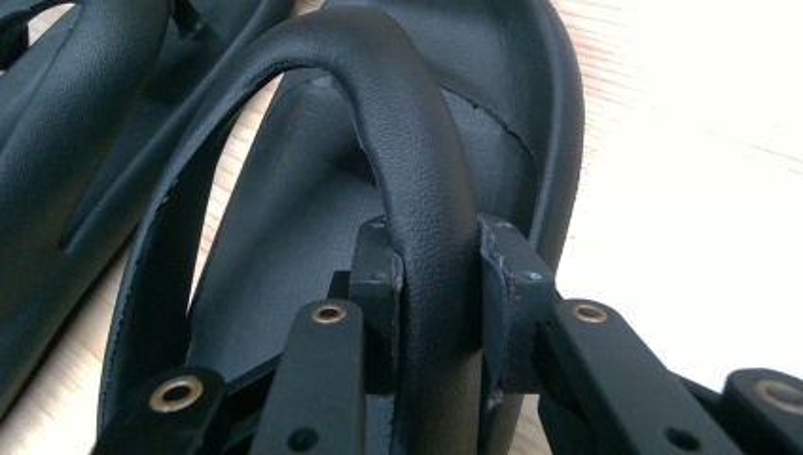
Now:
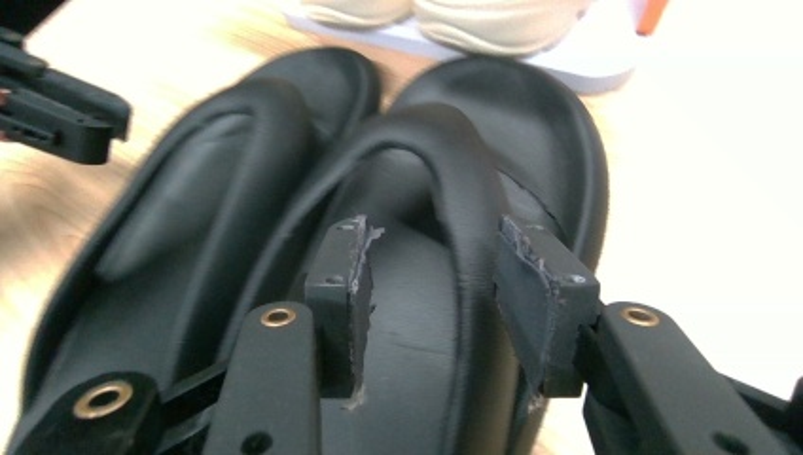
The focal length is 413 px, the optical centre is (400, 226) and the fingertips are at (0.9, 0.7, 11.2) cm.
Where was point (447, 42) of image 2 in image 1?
out of view
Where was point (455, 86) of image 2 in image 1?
out of view
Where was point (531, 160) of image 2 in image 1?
[483, 70]
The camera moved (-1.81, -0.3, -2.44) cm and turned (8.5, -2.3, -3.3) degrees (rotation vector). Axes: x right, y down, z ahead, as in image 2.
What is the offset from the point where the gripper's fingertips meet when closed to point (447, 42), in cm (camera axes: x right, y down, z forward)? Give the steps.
Match in image 1: out of view, so can't triangulate
Depth: about 20.8 cm
Right of the camera = (x - centre x) * depth / focal length = (447 - 400) * 20.8 / 413 = 2.4 cm
Down from the camera = (y - centre y) * depth / focal length = (42 - 226) * 20.8 / 413 = -9.3 cm
From the fingertips = (right, down, depth) - fingertips = (2.4, -9.3, 20.8) - (0.9, 0.7, 11.2) = (1.5, -10.0, 9.6) cm
Between the fingers? no
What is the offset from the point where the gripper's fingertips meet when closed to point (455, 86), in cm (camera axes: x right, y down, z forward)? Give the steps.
Match in image 1: out of view, so can't triangulate
Depth: about 20.1 cm
Right of the camera = (x - centre x) * depth / focal length = (455 - 400) * 20.1 / 413 = 2.7 cm
Down from the camera = (y - centre y) * depth / focal length = (86 - 226) * 20.1 / 413 = -6.8 cm
From the fingertips = (right, down, depth) - fingertips = (2.7, -6.8, 20.1) - (0.9, 0.7, 11.2) = (1.8, -7.5, 8.9) cm
Between the fingers? no
